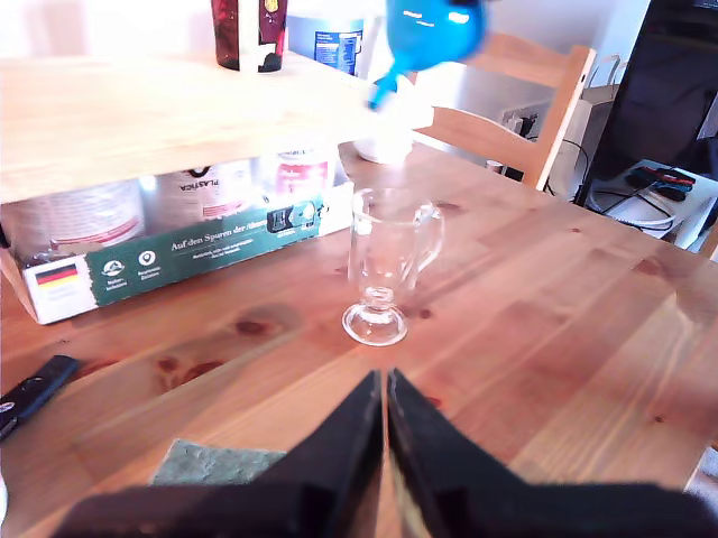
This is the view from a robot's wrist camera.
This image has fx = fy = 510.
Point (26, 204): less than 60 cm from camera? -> yes
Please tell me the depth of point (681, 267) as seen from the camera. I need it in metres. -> It's 0.582 m away.
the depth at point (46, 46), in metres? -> 0.620 m, roughly.
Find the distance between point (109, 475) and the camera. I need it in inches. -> 11.6 in, roughly.
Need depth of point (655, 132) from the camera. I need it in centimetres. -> Roughly 163.9 cm.
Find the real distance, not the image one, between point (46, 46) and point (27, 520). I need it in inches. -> Straight line: 23.0 in.
